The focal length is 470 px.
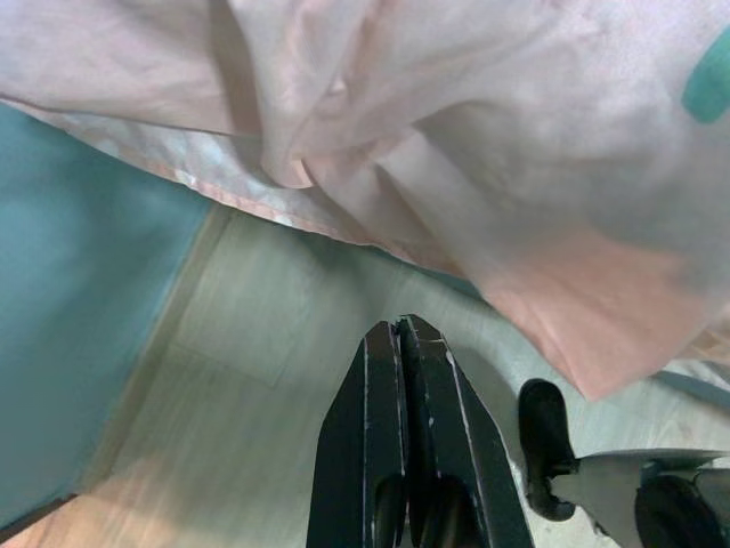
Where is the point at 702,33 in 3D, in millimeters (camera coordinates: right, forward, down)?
(116, 161, -83)

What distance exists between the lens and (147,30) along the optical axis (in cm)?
19.0

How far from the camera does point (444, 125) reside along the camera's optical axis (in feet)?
0.681

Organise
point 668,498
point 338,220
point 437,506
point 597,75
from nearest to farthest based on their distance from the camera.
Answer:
point 437,506 → point 597,75 → point 338,220 → point 668,498

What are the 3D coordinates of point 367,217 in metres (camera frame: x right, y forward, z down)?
(-0.001, 0.271, -0.032)

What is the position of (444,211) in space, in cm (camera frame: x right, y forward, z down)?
(4.0, 24.6, -3.2)

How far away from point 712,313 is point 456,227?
0.128 m

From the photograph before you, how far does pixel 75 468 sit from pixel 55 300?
32.0 centimetres

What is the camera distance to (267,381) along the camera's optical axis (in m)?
0.680

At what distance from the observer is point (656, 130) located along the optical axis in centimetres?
17.8

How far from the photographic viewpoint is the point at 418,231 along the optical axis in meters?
0.278

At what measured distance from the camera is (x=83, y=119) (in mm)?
217

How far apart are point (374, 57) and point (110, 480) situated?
0.716 m

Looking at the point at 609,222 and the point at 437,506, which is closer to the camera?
the point at 437,506

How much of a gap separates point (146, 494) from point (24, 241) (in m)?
0.477

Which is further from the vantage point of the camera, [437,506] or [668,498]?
[668,498]

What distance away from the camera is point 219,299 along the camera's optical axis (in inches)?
27.95

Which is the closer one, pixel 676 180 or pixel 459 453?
pixel 459 453

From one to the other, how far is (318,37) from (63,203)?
0.912 ft

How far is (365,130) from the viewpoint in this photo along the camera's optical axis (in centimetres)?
22.3

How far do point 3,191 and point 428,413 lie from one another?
0.335 metres

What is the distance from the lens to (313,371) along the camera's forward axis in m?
0.680

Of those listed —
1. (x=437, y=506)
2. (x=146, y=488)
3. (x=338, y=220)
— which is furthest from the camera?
(x=146, y=488)
